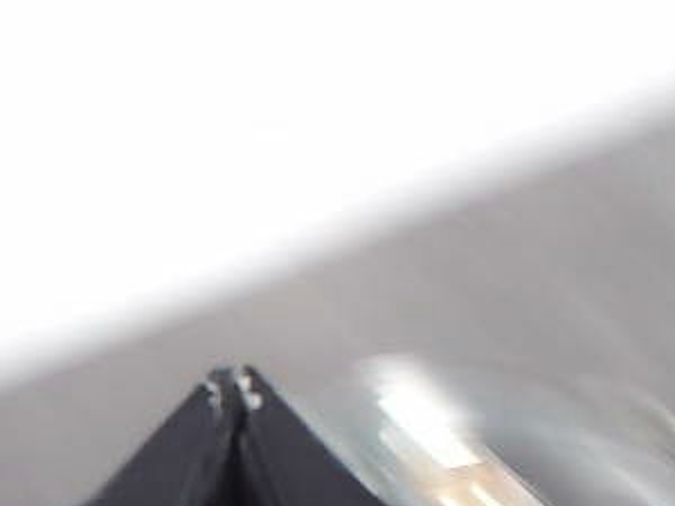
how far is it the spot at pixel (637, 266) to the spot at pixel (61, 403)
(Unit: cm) 45.5 cm
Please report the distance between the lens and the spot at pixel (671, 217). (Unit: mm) 874 mm
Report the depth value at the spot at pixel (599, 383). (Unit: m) 0.724 m
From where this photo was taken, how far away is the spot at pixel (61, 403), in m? 0.765 m
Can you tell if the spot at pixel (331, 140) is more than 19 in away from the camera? yes
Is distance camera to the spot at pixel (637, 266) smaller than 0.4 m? no
